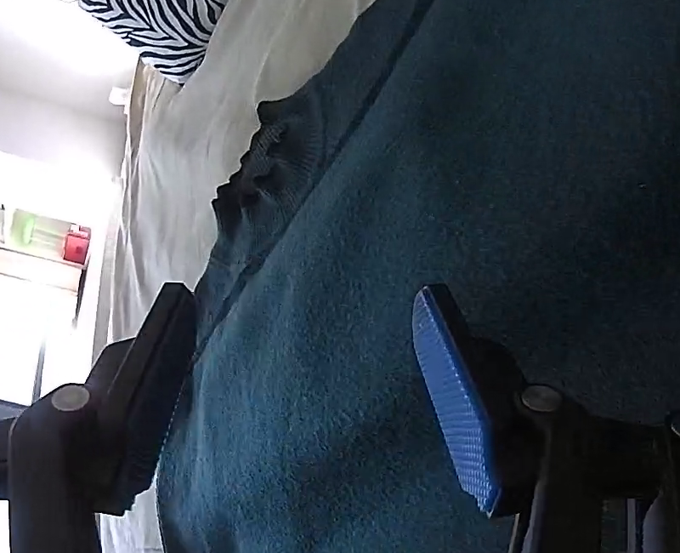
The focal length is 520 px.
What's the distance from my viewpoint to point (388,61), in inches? 9.5 in or so.
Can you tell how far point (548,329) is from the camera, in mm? Somewhere near 147 mm.
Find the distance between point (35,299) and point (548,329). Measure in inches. About 117.1 in.
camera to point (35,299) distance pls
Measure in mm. Close to 2574 mm.
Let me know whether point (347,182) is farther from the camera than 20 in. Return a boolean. False
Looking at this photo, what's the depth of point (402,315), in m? Somewhere near 0.198 m.
